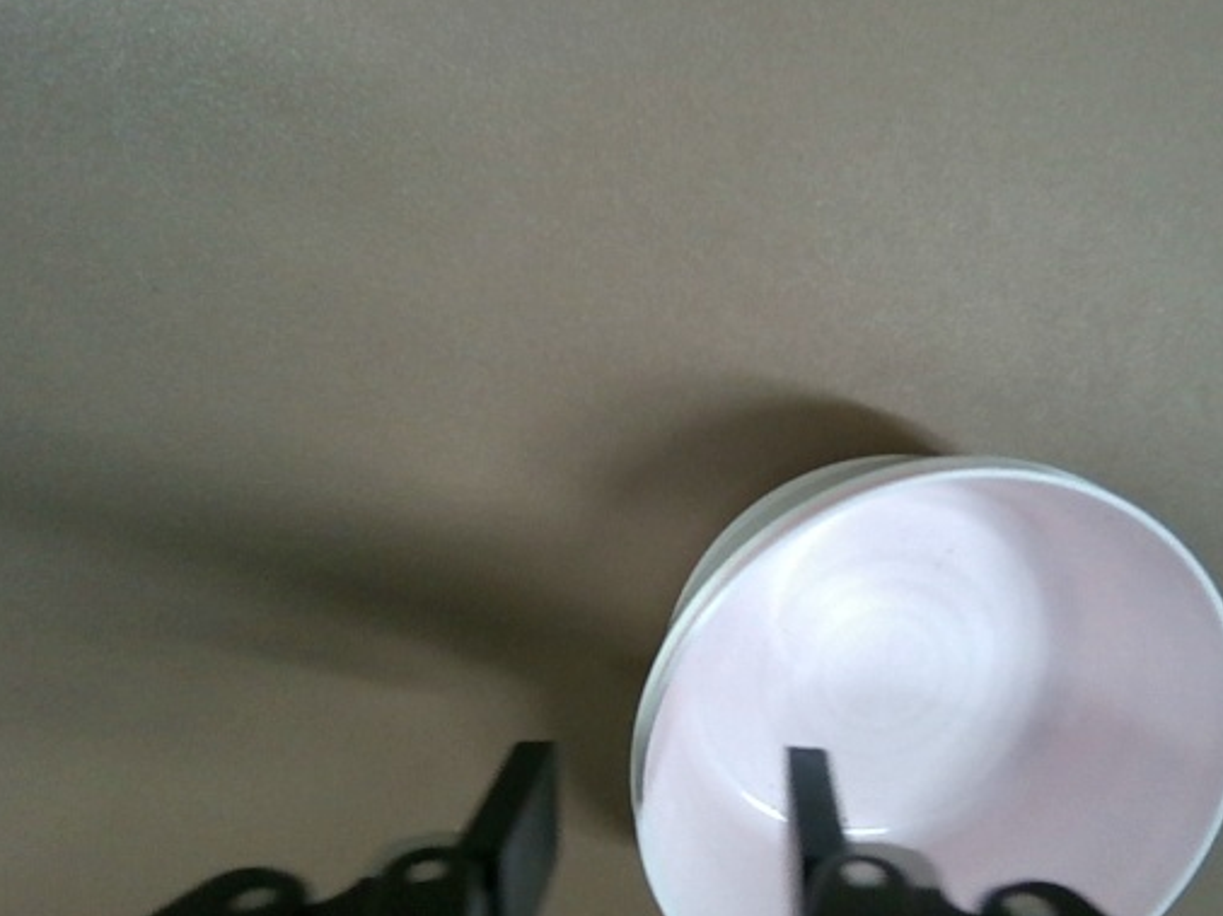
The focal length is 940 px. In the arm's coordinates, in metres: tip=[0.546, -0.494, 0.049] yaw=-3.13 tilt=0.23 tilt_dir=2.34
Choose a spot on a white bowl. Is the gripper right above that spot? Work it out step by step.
White bowl: pixel (1006, 653)
Spot straight below the gripper: (669, 835)
Offset right in the image: about 0.075 m
Offset up in the image: about 0.015 m
Image right, in the arm's axes = (cos(yaw), sin(yaw)) = (cos(-3.13), sin(-3.13)) = (-1.000, -0.012)
Image up, in the arm's axes = (-sin(yaw), cos(yaw)) = (0.012, -1.000)
Move = offset right * image right + offset up * image up = 0.075 * (-1.000, -0.012) + 0.015 * (0.012, -1.000) = (-0.075, -0.016) m
Target = tip + move = (0.546, -0.494) + (-0.075, -0.016) = (0.471, -0.510) m
Length of the move = sqrt((-0.075)^2 + (-0.016)^2) = 0.077 m
Lined up (within 0.02 m)? 0.077 >= 0.02, so no
